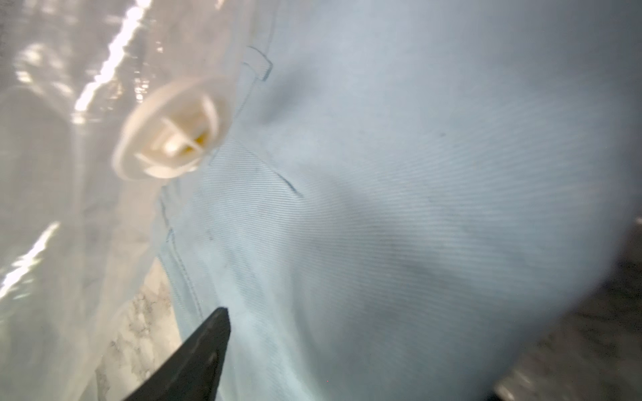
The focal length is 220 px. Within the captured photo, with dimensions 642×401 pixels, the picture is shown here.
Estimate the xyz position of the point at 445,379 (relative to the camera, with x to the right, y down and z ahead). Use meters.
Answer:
(0.039, 0.051, 0.066)

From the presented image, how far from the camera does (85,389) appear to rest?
1.245 feet

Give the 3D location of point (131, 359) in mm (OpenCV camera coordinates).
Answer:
(-241, 204, 298)

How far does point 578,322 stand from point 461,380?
0.06 metres

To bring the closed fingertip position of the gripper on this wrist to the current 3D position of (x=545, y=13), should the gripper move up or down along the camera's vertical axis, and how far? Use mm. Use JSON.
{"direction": "up", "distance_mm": 123}

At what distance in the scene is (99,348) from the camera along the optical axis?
357 millimetres

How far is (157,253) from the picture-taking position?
11.51 inches

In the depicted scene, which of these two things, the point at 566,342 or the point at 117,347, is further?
the point at 117,347

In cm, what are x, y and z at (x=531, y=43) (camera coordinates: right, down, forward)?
(9.4, -6.1, 9.6)

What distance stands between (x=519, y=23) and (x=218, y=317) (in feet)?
0.57

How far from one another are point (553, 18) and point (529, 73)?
0.02m

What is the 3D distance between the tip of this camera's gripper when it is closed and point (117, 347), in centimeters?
40.2

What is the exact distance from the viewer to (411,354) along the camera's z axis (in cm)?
11.1

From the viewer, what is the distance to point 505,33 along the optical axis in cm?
10.1

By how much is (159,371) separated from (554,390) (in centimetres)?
13.9

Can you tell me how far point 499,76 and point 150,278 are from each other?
38.9 cm

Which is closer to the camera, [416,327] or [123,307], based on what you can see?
[416,327]

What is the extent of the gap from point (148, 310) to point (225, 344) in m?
0.27

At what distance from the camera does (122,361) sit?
1.026 feet

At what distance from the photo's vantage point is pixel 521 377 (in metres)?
0.09

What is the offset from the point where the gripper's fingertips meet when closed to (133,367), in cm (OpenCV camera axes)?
(-23.4, 15.9, 19.6)

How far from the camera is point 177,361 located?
0.07 metres

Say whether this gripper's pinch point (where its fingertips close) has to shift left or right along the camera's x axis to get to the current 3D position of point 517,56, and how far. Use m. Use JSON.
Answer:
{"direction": "right", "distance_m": 0.089}

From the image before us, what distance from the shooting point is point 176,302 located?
247 millimetres
